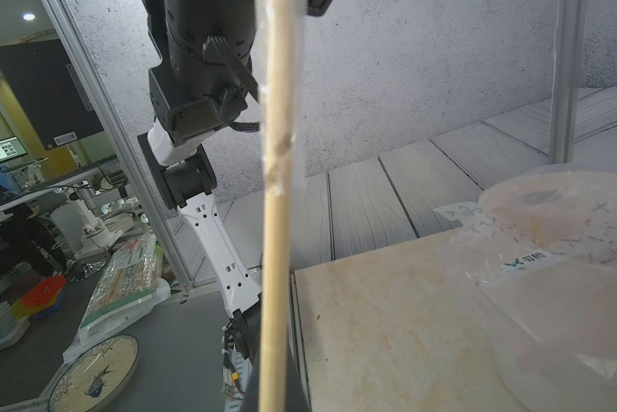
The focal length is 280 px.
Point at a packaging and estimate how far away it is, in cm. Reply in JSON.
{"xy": [564, 252], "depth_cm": 25.3}
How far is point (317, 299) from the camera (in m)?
0.621
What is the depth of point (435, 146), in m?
0.681
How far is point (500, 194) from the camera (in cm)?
36.4
